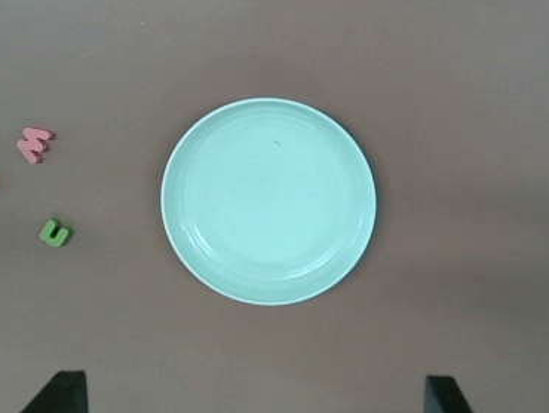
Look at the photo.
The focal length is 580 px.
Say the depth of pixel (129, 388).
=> I'd say 62.7 centimetres.
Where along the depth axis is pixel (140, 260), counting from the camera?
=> It's 58.6 centimetres away.
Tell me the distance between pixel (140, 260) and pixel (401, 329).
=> They're about 27.1 centimetres apart.
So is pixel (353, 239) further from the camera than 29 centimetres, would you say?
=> yes
